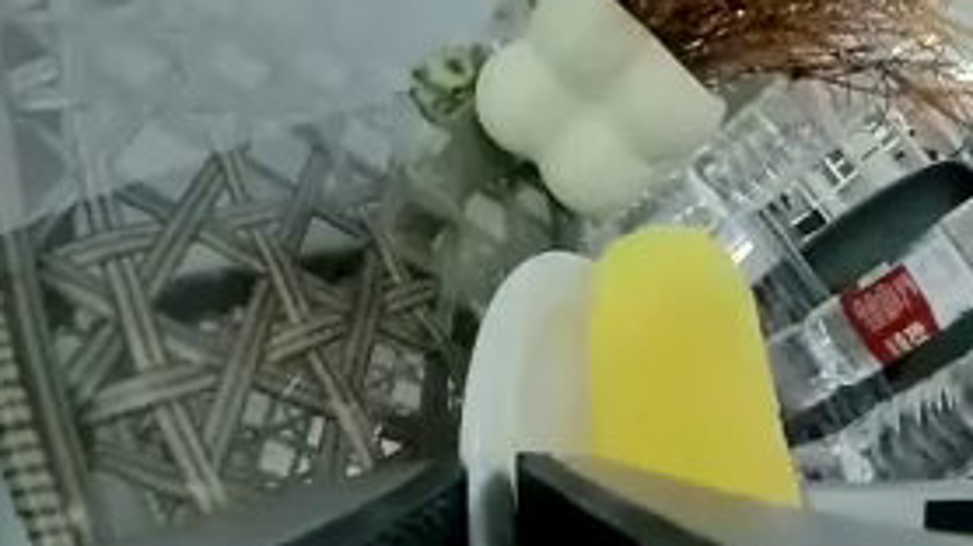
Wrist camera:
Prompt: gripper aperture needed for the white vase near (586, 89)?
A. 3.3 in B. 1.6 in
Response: A.

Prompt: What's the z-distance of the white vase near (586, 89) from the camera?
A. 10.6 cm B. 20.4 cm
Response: B.

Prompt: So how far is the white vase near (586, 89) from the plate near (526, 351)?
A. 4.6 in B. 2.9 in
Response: A.

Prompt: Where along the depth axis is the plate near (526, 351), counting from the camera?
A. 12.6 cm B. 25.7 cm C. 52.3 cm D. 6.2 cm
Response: A.

